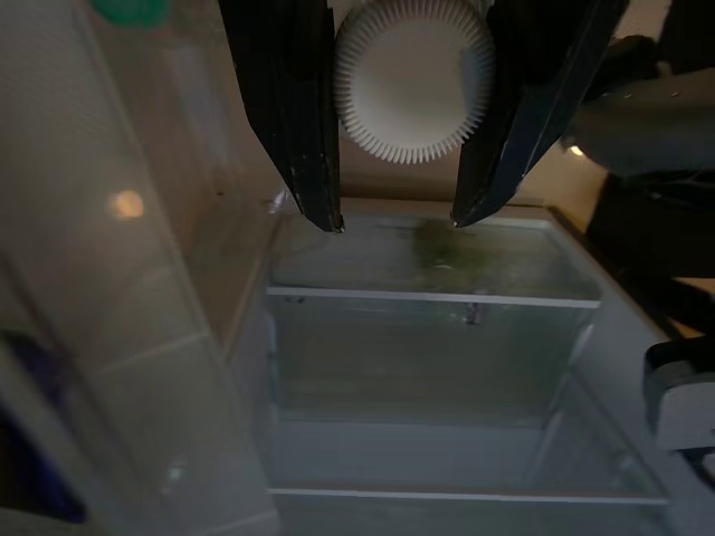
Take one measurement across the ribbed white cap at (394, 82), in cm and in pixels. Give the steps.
Real span ~ 2.7 cm
Edge pixels: (335, 82), (491, 82)
Apparent span = 491 - 335 = 156 px
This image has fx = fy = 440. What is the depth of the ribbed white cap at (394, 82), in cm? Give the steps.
Depth = focal length * real span / apparent span = 440 * 2.7 / 156 = 7.6 cm
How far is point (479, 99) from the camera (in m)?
0.077
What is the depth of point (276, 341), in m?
0.586
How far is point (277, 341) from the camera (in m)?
0.590
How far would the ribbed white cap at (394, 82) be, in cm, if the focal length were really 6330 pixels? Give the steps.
Depth = focal length * real span / apparent span = 6330 * 2.7 / 156 = 109.6 cm
